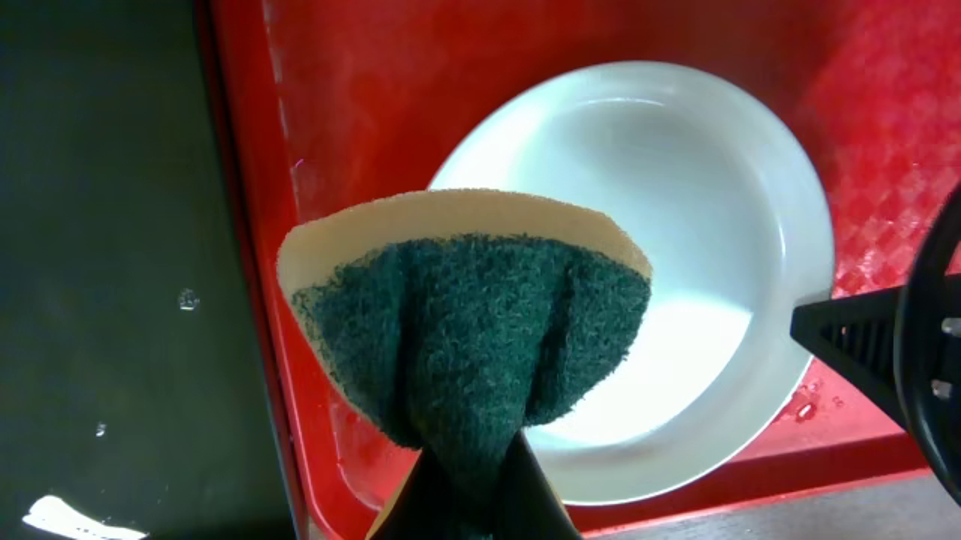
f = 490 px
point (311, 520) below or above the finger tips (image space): below
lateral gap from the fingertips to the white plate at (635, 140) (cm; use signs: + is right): 6
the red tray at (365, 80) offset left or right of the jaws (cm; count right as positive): -4
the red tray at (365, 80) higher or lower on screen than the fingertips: higher
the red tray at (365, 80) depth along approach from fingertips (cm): 13
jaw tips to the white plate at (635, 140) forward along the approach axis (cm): 13
